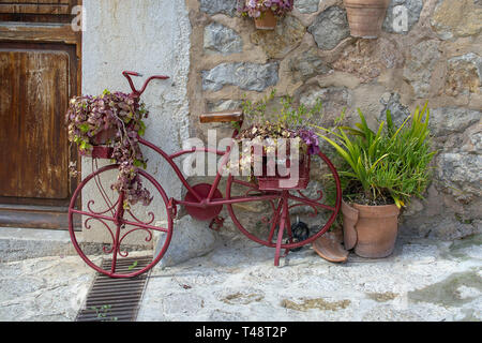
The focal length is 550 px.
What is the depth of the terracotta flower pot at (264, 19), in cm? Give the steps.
Edges: (254, 20), (277, 20)
Actual size: about 13.8 cm
Size in pixels = 277 - 254 = 23 px
Depth = focal length * actual size / size in pixels = 550 * 13.8 / 23 = 330.0 cm
